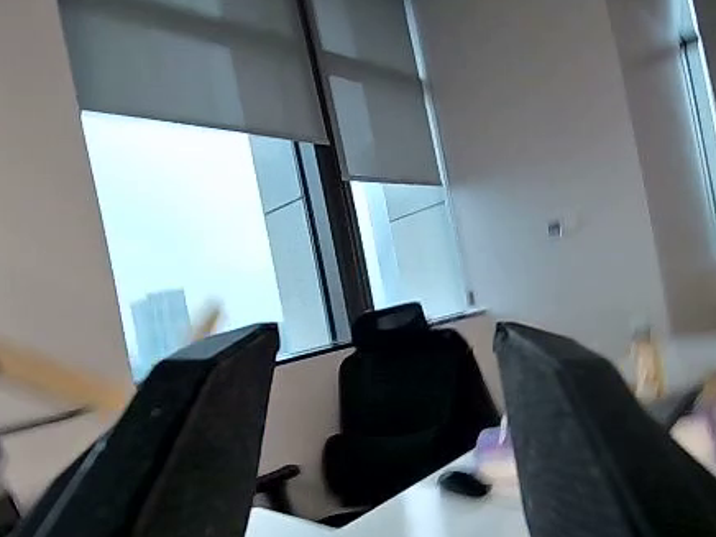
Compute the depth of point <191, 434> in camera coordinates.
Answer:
That's 2.6 inches.
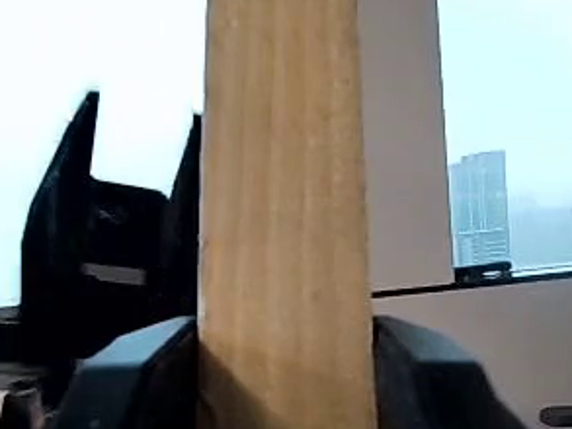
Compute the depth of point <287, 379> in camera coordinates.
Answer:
That's 3.6 inches.
